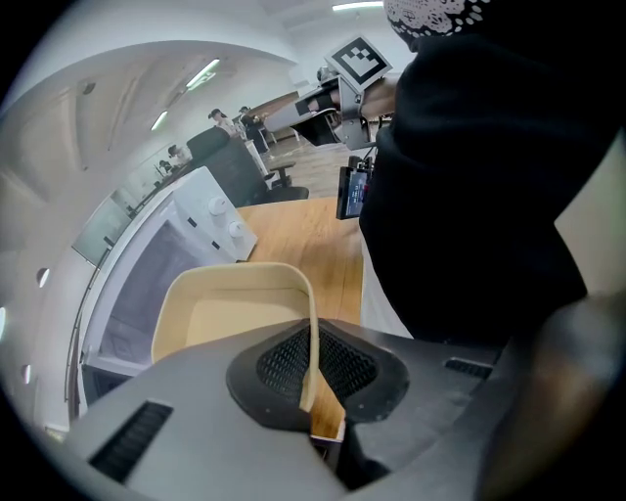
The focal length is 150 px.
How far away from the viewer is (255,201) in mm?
1246

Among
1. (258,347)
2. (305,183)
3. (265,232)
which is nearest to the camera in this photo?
(258,347)

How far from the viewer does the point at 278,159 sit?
122.50 inches

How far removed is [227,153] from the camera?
2.955ft

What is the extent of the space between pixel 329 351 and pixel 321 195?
1.819 metres

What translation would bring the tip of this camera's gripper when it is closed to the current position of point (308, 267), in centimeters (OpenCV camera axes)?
(-1.8, -0.5, 22.0)

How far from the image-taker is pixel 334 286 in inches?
11.35

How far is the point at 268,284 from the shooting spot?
0.148m

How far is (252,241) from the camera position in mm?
389

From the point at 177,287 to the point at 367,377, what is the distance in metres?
0.204

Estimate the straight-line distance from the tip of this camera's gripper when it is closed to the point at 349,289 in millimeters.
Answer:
180

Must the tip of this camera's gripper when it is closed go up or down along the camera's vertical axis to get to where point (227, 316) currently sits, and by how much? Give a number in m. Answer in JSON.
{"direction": "down", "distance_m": 0.025}

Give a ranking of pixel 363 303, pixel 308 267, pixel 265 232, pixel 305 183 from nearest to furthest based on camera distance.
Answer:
pixel 363 303
pixel 308 267
pixel 265 232
pixel 305 183

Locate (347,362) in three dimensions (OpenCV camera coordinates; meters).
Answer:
(0.019, 0.065, 0.069)

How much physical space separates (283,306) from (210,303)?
0.092 m

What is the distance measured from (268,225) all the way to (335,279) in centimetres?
28.6

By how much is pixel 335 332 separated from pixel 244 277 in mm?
108

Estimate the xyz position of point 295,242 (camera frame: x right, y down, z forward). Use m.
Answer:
(-0.045, -0.011, 0.387)

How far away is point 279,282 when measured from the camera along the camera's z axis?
0.478ft

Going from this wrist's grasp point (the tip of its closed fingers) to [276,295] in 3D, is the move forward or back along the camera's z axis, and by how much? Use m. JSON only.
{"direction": "forward", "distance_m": 0.037}

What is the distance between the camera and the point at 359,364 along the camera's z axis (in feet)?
0.202

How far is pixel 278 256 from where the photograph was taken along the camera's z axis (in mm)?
372

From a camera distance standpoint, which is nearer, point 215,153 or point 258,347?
point 258,347

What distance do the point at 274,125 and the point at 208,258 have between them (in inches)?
12.37

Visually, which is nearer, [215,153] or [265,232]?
[265,232]

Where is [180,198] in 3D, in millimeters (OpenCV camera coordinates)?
(-242, -88, 208)

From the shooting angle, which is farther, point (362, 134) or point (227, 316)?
point (362, 134)
